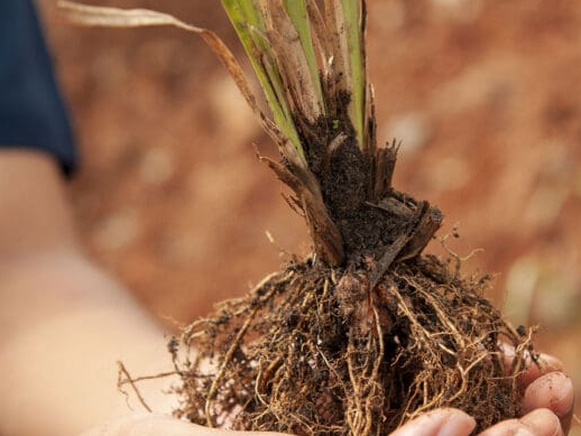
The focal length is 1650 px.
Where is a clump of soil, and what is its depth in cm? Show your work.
Location: (352, 319)
Opposite edges: (181, 407), (457, 262)
Span in the image = sqrt((457 - 181)**2 + (407 - 262)**2) = 312 px
Actual span ~ 9.3 cm
Depth = focal length * actual span / span in the image = 1650 * 9.3 / 312 = 49.2 cm
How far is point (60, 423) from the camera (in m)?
0.547
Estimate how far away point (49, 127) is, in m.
0.648
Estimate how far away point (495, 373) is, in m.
0.487
